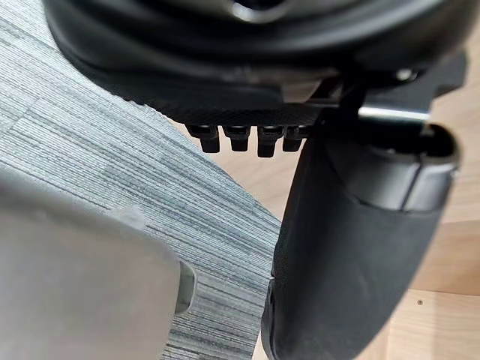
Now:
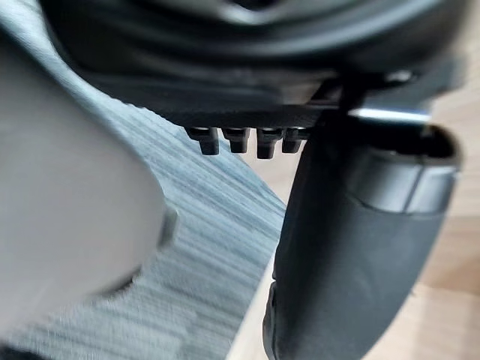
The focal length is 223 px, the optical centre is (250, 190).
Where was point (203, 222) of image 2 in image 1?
[196, 249]
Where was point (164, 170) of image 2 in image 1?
[150, 198]
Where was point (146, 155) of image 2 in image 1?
[129, 184]
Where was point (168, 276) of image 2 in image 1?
hidden
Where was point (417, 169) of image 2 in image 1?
on the gripper
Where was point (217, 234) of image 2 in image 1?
[212, 261]
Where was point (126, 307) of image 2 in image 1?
hidden
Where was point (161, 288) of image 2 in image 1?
hidden
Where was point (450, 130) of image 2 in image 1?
hidden
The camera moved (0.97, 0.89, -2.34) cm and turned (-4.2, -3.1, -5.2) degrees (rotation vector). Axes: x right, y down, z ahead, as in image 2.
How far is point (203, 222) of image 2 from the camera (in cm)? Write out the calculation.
Same point in image 1: (196, 249)
Lens distortion: small
Corrected for the turn = (196, 249) rotated by (4.2, 3.1, 5.2) degrees = (205, 227)
Shift in y = 227 - 222 = 5 px, too small to triangulate
Estimated depth: about 51.6 cm
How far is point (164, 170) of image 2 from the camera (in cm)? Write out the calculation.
Same point in image 1: (150, 198)
Lens distortion: small
Corrected for the turn = (150, 198) rotated by (4.2, 3.1, 5.2) degrees = (164, 173)
Shift in y = 173 - 170 = 3 px, too small to triangulate
Estimated depth: about 49.3 cm
